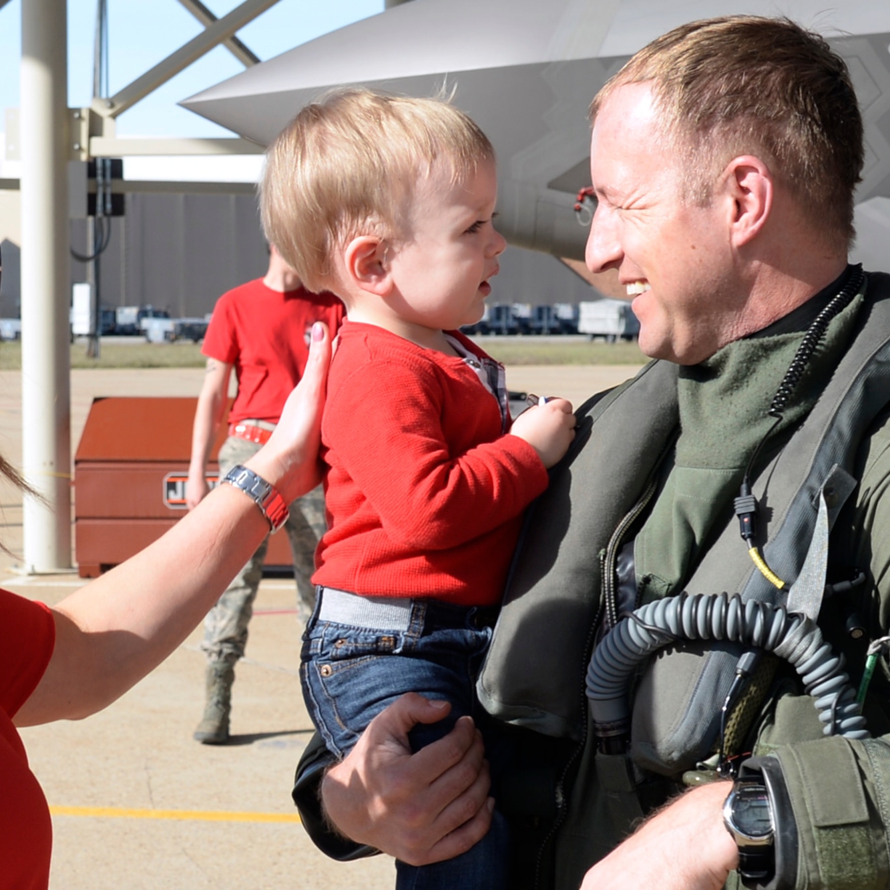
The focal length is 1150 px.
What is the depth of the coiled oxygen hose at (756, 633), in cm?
142.0
